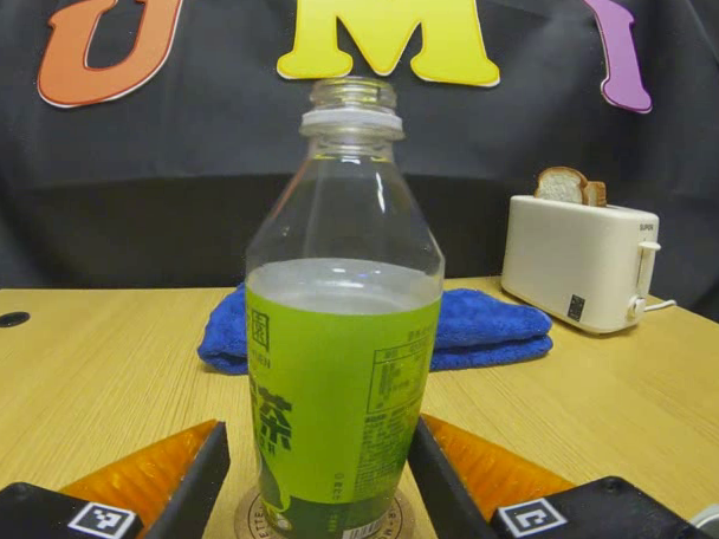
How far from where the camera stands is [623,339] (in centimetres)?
35.0

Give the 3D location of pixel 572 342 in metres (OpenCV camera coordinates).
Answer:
(0.229, 0.086, 0.350)

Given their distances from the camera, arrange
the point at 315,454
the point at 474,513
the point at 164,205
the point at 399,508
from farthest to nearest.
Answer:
the point at 164,205
the point at 399,508
the point at 315,454
the point at 474,513

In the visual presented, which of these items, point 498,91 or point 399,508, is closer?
point 399,508

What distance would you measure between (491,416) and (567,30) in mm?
721

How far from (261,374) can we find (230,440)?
14.5cm

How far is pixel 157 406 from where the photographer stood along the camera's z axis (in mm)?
225

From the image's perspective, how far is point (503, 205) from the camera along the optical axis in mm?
536

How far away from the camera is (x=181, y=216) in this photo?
0.465m

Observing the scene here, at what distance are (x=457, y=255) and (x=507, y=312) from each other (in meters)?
0.218

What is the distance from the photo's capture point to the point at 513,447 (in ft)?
0.664

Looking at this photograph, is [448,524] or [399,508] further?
[399,508]

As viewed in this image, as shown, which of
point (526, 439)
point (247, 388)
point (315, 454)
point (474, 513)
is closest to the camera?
point (474, 513)

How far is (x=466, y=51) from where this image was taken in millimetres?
471

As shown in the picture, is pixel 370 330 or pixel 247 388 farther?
pixel 247 388

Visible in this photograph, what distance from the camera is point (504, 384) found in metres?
0.279

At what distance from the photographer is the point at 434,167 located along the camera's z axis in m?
0.501

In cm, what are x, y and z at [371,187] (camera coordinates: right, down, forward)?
(0.4, -2.4, 9.6)

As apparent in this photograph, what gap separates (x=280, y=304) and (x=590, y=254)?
0.380 metres

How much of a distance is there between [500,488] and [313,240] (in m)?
0.097

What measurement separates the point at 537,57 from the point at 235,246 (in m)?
0.599

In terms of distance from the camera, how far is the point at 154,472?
89 mm

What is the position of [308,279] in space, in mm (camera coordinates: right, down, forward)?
(-12, 3, 90)
